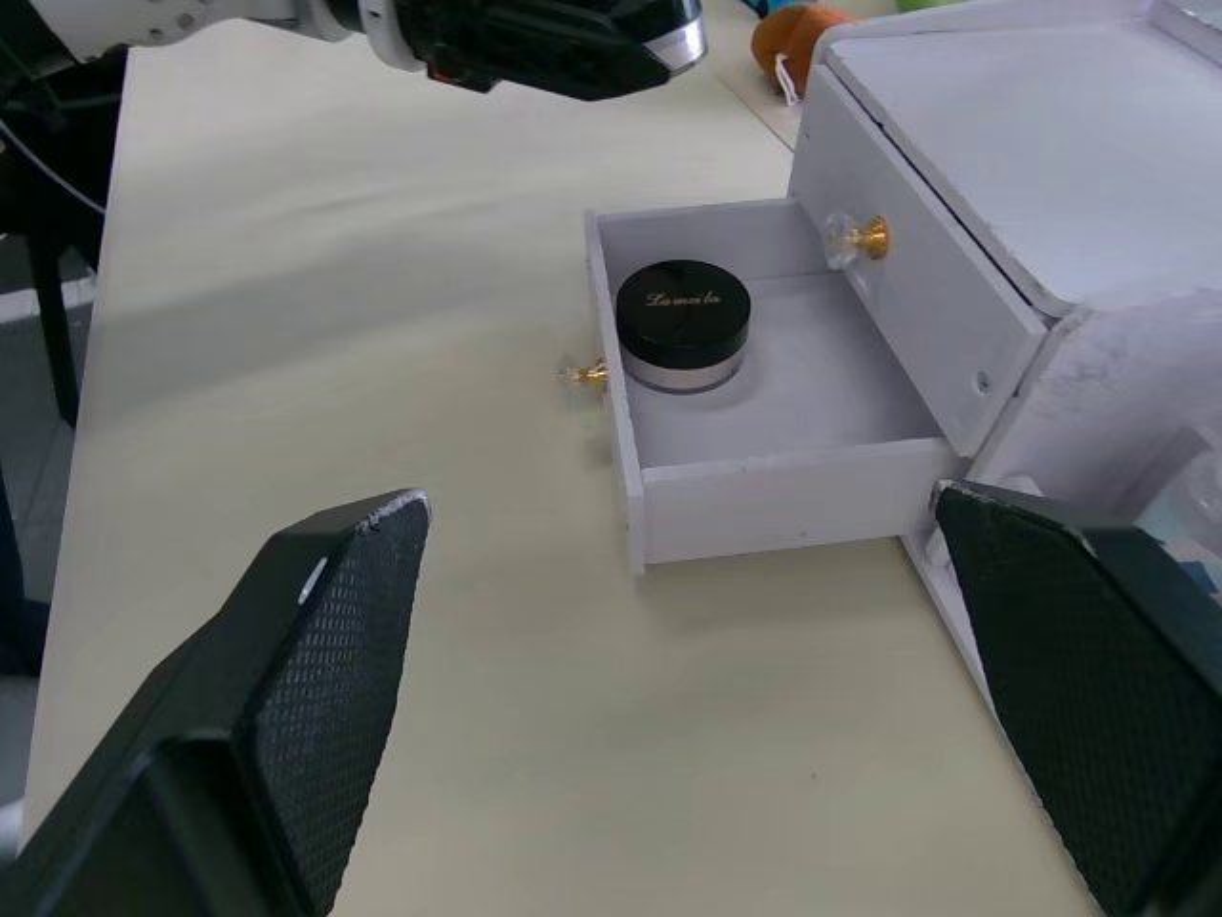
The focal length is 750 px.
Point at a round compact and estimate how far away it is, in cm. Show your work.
Pixel: (680, 310)
Edge pixels: (683, 260), (683, 392)
Size in pixels = 392 − 260 = 132 px
Real size ≈ 5.5 cm
Depth = focal length × real size / size in pixels = 750 × 5.5 / 132 = 31.2 cm
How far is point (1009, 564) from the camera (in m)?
0.085
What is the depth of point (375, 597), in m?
0.081
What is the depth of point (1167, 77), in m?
0.249
